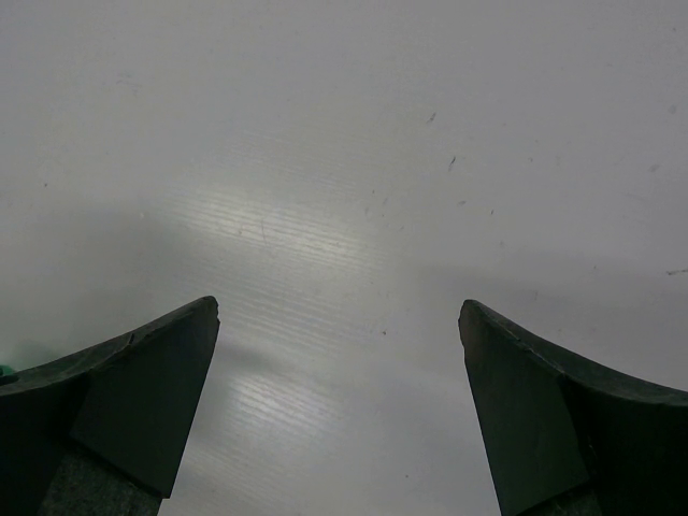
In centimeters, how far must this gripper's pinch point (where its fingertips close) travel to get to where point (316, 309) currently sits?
14.0

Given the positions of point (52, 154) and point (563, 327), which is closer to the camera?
point (563, 327)

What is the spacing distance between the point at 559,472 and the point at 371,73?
0.291 m

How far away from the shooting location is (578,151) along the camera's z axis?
0.871 feet

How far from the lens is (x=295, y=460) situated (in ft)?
0.895

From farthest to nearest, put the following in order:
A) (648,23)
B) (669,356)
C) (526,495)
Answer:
(648,23) > (669,356) > (526,495)

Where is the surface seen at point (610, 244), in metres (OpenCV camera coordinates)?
(0.155, -0.007, 0.252)

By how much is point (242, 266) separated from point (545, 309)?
204 mm

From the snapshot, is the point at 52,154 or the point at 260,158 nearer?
the point at 260,158

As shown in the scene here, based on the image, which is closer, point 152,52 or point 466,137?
point 466,137

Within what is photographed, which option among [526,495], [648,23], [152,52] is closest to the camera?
[526,495]

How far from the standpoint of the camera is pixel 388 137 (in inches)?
11.69

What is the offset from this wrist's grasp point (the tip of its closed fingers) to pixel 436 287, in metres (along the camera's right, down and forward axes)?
(0.059, 0.002, 0.122)

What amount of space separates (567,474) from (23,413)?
0.090 m

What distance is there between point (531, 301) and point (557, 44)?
17.4 centimetres

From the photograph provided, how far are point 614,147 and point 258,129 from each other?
0.804 feet

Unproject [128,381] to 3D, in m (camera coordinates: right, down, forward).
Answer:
(-0.049, 0.028, 0.092)

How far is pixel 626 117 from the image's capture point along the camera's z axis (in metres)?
0.262

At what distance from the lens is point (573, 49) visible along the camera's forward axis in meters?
0.277

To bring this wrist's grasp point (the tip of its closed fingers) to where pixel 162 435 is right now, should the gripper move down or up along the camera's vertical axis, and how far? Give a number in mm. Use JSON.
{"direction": "down", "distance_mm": 28}

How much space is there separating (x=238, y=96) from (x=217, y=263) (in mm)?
134

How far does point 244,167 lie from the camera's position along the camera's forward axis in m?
0.320

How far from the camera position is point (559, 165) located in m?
0.267

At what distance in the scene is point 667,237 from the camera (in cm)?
24.5

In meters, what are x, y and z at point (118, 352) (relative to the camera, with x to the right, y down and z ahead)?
(-0.052, 0.022, 0.094)

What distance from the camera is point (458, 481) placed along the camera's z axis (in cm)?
24.8

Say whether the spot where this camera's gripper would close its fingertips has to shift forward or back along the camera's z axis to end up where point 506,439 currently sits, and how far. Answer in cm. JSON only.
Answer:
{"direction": "back", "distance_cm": 4.6}
